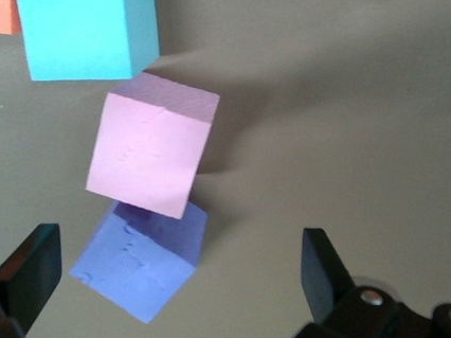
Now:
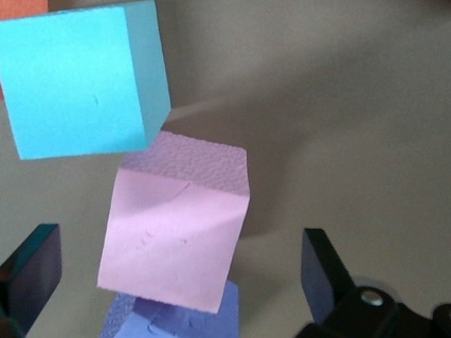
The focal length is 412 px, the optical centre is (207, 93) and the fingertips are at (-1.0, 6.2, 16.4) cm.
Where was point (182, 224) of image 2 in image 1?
[156, 142]
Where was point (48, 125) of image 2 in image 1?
[55, 54]
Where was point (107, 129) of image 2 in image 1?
[101, 60]
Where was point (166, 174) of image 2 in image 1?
[146, 101]
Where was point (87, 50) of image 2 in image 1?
out of view
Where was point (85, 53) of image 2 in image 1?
out of view
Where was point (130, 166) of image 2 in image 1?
[118, 92]
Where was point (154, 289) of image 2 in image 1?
[130, 195]
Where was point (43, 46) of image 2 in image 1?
out of view
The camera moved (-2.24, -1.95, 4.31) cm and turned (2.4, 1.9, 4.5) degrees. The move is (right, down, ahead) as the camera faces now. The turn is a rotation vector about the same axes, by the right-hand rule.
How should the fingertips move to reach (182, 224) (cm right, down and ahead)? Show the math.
Same point in image 1: (156, 142)
Lens distortion: small
Corrected for the turn = (156, 142) rotated by (-2.4, -1.9, -4.5) degrees = (146, 164)
Parallax in y = 164 − 224 = -60 px
Pixels from centre = 164 − 93 = 71 px
Depth = (focal length × move down − pixels from centre × move ahead) / parallax = (412 × (-1.95) − 71 × 4.31) / (-60) = (-803.4 − 306.01) / (-60) = -1109.41 / (-60) = 18.5 cm
Right of the camera = (x − centre x) × depth / focal length = (182 − 207) × 18.5 / 412 = -1.1 cm
Down from the camera = (y − centre y) × depth / focal length = (224 − 93) × 18.5 / 412 = 5.9 cm
Offset = (right, down, depth) − fingertips = (-1.1, 5.9, 18.5) − (-1.0, 6.2, 16.4) = (-0.1, -0.3, 2.1) cm
Would closing now pinch that exact spot? no
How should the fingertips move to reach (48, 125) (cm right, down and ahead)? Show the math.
Same point in image 1: (55, 54)
Lens distortion: small
Corrected for the turn = (55, 54) rotated by (-2.4, -1.9, -4.5) degrees = (38, 84)
Parallax in y = 84 − 125 = -41 px
Pixels from centre = 84 − 93 = -9 px
Depth = (focal length × move down − pixels from centre × move ahead) / parallax = (412 × (-1.95) − (-9) × 4.31) / (-41) = (-803.4 − (-38.79)) / (-41) = -764.61 / (-41) = 18.6 cm
Right of the camera = (x − centre x) × depth / focal length = (48 − 207) × 18.6 / 412 = -7.2 cm
Down from the camera = (y − centre y) × depth / focal length = (125 − 93) × 18.6 / 412 = 1.4 cm
Offset = (right, down, depth) − fingertips = (-7.2, 1.4, 18.6) − (-1.0, 6.2, 16.4) = (-6.2, -4.8, 2.2) cm
Would closing now pinch that exact spot? no
